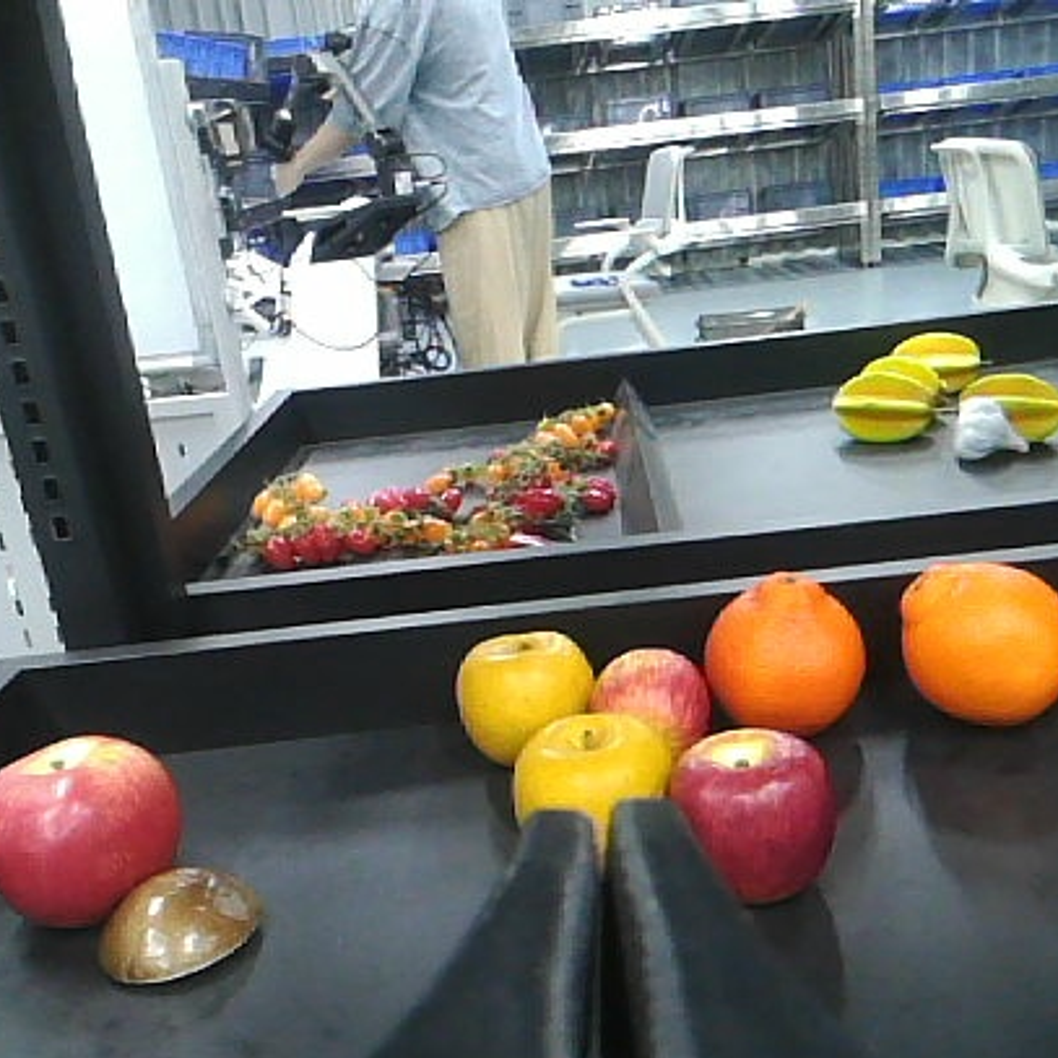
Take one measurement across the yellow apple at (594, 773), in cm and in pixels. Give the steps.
True size ~ 7.6 cm
Opposite edges: (521, 751), (662, 795)
Size in the image = sqrt((662 - 521)**2 + (795 - 751)**2) = 148 px
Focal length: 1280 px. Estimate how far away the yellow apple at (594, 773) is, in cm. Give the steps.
Depth = focal length * true size / size in the image = 1280 * 7.6 / 148 = 65.7 cm
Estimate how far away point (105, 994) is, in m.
0.60
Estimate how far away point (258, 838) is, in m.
0.72
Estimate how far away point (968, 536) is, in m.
0.91
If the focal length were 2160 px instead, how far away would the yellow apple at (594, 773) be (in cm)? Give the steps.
Depth = focal length * true size / size in the image = 2160 * 7.6 / 148 = 110.9 cm
